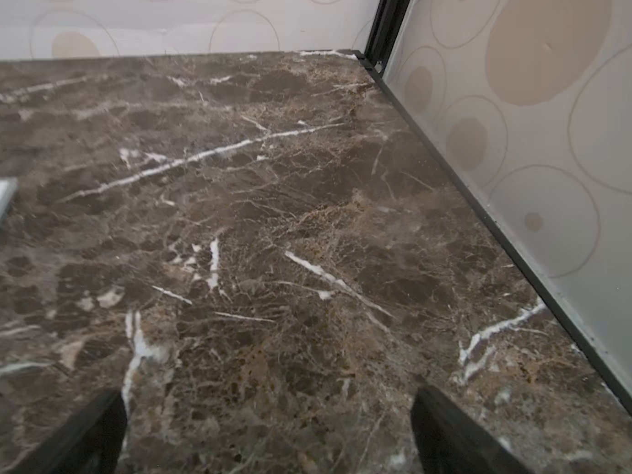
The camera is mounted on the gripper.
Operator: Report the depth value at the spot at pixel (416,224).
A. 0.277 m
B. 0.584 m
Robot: A.
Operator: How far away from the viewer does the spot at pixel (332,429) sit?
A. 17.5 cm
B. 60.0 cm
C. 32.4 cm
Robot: A.
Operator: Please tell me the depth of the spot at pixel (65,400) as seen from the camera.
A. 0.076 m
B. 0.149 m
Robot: B.
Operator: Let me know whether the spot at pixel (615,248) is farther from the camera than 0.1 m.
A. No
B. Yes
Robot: B.
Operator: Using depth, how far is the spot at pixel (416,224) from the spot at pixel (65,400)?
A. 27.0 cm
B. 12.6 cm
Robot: A.
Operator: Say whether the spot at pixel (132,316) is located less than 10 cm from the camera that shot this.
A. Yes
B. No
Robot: B.
